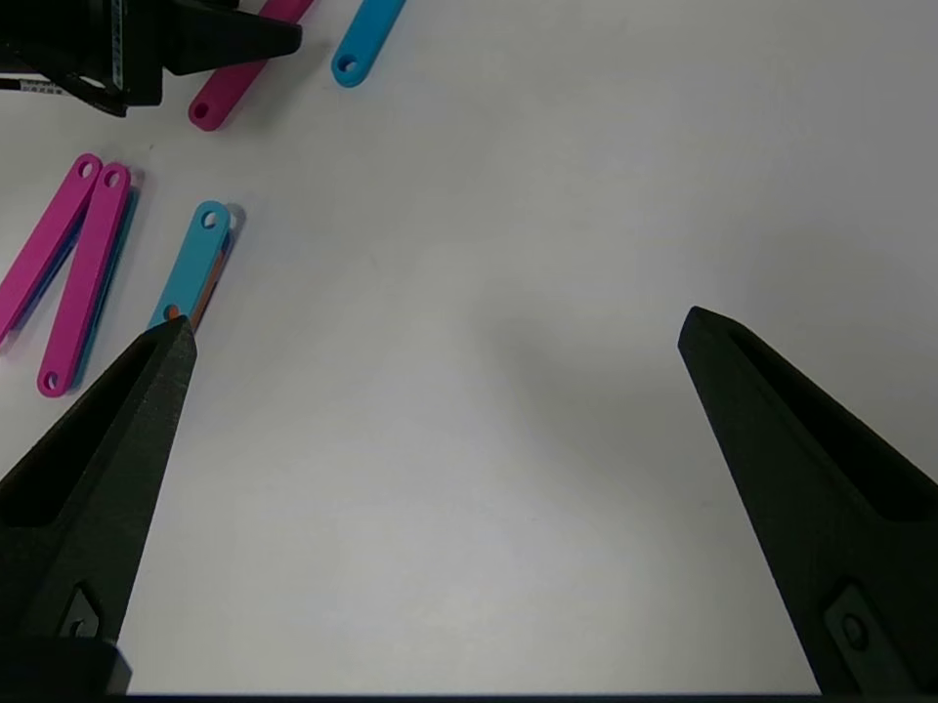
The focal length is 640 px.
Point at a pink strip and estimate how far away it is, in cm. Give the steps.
Location: (86, 279)
Opposite edges: (50, 397), (120, 164)
Apparent size = √((120 − 50)² + (397 − 164)²) = 243 px
True size ≈ 13.0 cm
Distance = focal length × true size / apparent size = 640 × 13.0 / 243 = 34.2 cm
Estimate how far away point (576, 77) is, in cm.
28.4
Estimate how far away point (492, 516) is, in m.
0.26
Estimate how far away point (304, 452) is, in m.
0.29
